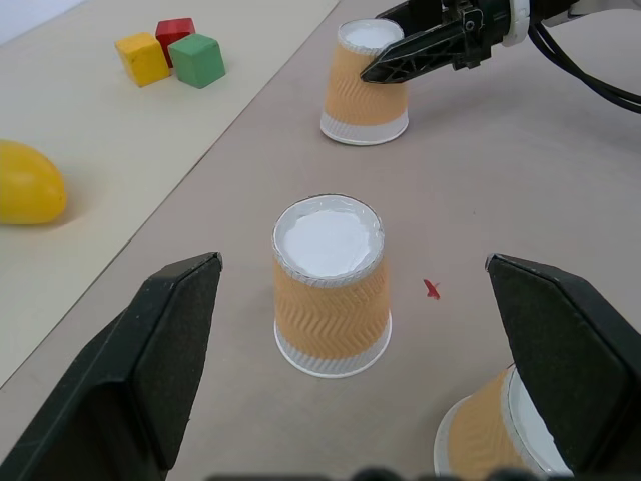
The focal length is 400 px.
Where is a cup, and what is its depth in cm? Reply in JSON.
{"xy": [364, 114], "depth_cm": 33.7}
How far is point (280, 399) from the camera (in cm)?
21.9
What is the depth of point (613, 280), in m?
0.256
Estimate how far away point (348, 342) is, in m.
0.206
